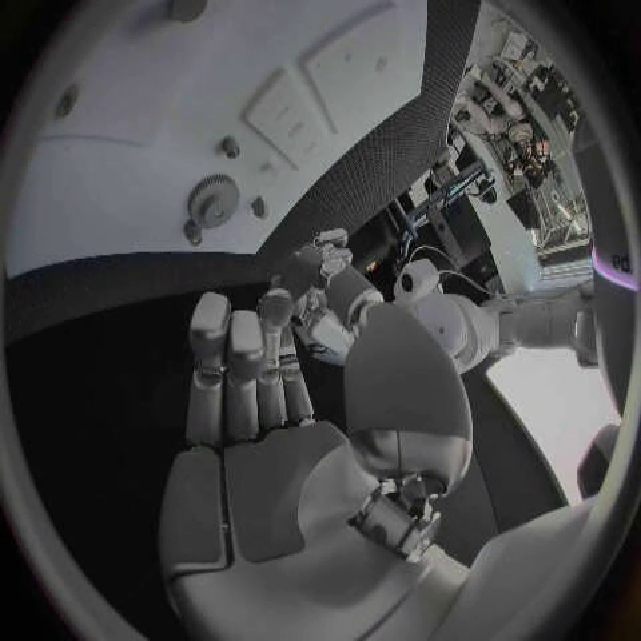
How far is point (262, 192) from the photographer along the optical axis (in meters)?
0.220

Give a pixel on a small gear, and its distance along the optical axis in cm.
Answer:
[214, 200], 16.0 cm

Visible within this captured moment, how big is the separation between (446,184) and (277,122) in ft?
3.586

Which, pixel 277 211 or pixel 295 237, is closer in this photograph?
pixel 277 211

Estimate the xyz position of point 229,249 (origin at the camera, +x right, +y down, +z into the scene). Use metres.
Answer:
(-0.146, -0.098, 0.277)

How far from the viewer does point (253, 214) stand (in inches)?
9.69

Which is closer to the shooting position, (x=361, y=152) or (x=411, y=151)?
(x=361, y=152)

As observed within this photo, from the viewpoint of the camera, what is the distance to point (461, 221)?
829mm

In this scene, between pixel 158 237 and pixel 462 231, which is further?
pixel 462 231

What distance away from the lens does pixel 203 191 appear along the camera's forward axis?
14.6 centimetres

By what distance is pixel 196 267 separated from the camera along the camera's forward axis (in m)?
0.256

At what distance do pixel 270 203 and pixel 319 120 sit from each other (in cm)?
12.4

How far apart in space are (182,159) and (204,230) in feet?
0.328

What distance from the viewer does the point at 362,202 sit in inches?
17.77

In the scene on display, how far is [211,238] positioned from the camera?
226 mm

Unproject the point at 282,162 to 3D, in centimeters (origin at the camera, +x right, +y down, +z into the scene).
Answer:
(-4.1, -16.1, 19.3)

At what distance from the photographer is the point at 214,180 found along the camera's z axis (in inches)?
5.83

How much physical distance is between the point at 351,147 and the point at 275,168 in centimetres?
13.3
